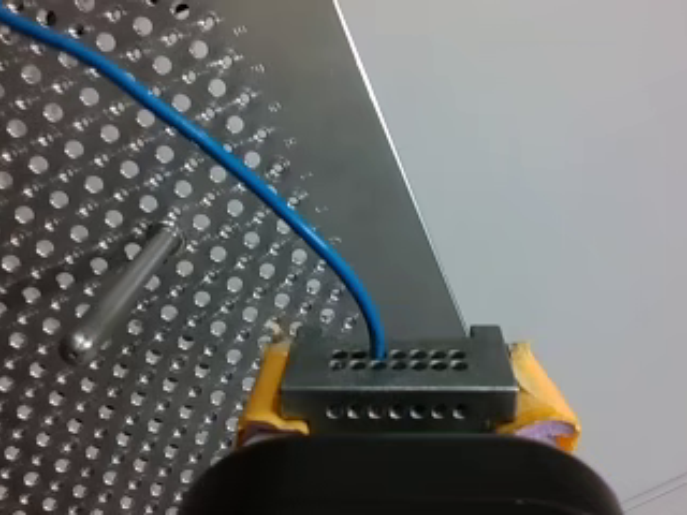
how much behind the spot at pixel (x=344, y=404) is the spot at pixel (x=258, y=265)
I need it in millimeters. Number only. 261
Which of the spot at pixel (x=522, y=159) and the spot at pixel (x=37, y=436) is the camera farther from? spot at pixel (x=522, y=159)
What is the Euclidean distance between the spot at pixel (x=344, y=404) and the spot at pixel (x=522, y=159)? I need it in millimeters. Number only. 892
Looking at this photo, what's the depth of the spot at pixel (x=247, y=312)? I need it in millimeters. Number only. 380
The spot at pixel (x=576, y=312) — depth? I need it in millimeters. Number only. 1079
Find the real distance, not the image one, between the spot at pixel (x=348, y=168) and the spot at pixel (x=37, y=436). I need it in millimeters. Number only. 241
Please tell me the depth of the spot at pixel (x=348, y=168) as seen from the camera. I need it in millimeters. Number only. 360
